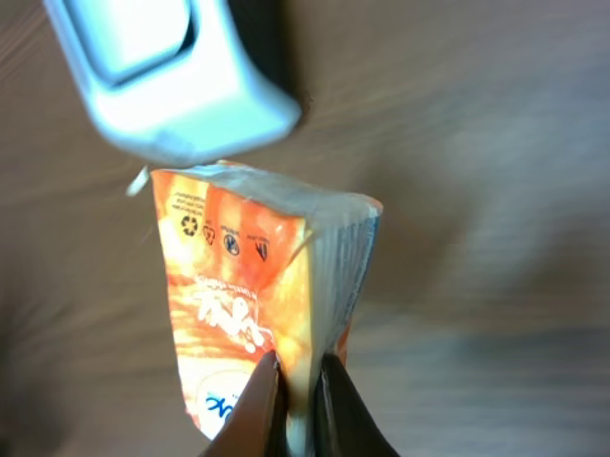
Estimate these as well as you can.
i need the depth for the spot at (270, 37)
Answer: approx. 20.5 centimeters
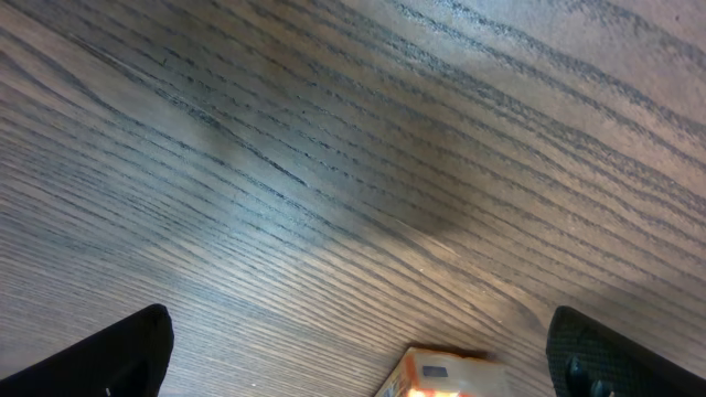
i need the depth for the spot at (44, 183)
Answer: approx. 12.0 centimeters
